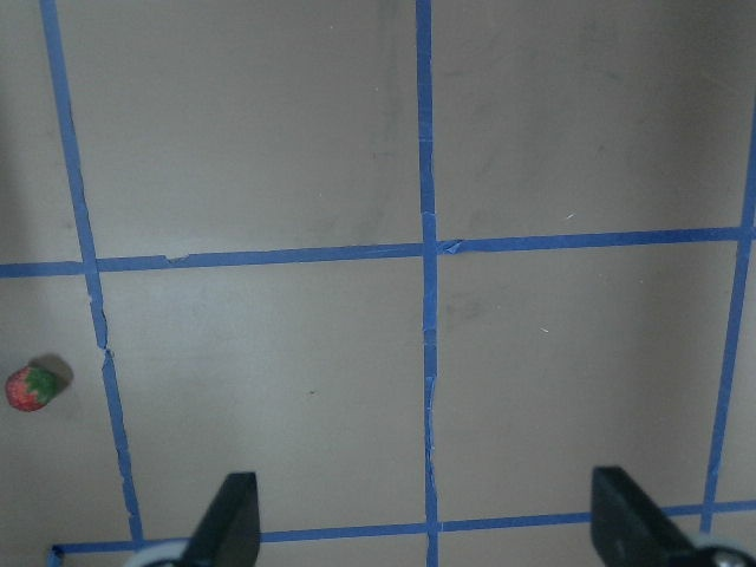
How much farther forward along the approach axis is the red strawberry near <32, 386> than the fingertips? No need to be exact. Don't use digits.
Twenty-two centimetres.
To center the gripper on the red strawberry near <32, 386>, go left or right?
Left.
